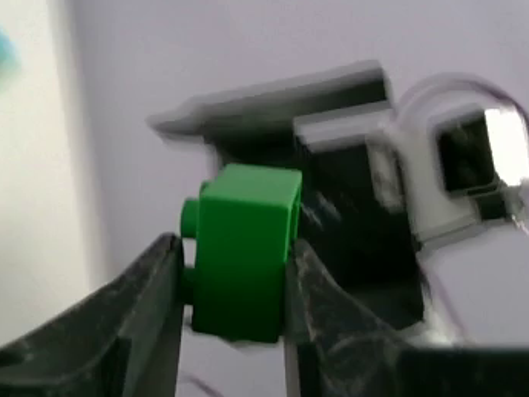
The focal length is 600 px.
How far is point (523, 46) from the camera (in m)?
0.767
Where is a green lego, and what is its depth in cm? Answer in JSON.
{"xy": [241, 221], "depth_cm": 13.3}
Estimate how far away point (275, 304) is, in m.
0.137
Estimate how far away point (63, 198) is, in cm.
68.9
